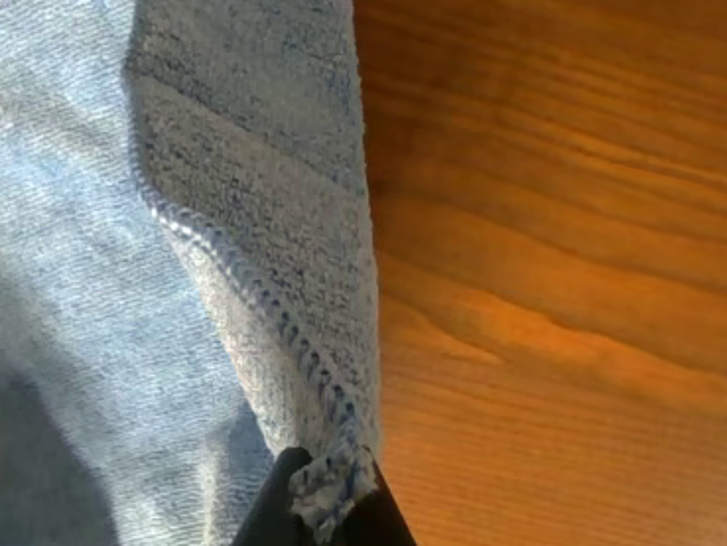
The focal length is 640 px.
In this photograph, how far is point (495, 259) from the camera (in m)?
0.234

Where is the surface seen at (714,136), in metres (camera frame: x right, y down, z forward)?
(0.121, -0.047, 0.227)

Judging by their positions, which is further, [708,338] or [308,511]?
[708,338]

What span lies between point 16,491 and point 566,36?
25.8 cm

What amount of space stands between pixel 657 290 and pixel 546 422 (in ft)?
0.208

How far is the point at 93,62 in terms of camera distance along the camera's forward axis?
20.2cm

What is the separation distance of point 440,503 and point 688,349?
4.34 inches

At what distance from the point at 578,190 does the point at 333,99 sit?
0.300 feet

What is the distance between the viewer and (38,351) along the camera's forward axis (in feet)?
0.732

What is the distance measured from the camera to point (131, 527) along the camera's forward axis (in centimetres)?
23.9

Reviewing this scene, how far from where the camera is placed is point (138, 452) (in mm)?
232

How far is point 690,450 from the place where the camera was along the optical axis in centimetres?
25.5

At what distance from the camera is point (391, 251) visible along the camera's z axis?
0.231 meters

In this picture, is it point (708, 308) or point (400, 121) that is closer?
point (400, 121)

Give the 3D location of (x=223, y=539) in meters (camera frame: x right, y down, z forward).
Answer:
(-0.053, 0.100, 0.239)

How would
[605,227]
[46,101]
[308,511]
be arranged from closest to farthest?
[308,511] → [46,101] → [605,227]

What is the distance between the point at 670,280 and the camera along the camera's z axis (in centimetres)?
23.9

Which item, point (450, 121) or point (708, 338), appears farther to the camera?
point (708, 338)

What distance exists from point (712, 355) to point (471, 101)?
0.131 meters

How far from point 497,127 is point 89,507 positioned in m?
0.206

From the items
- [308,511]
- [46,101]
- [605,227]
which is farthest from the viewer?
[605,227]

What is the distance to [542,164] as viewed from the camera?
22.6cm

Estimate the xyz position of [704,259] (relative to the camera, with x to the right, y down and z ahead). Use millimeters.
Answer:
(122, -5, 237)
